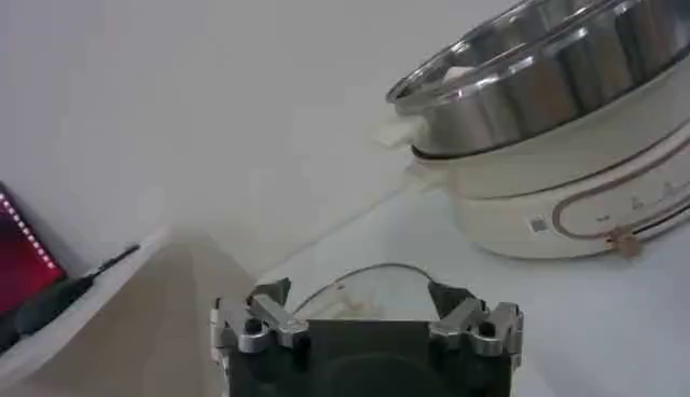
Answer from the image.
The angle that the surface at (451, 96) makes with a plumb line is 5°.
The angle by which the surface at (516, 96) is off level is 89°.
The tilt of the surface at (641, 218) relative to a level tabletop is 88°.
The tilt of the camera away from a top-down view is 73°.
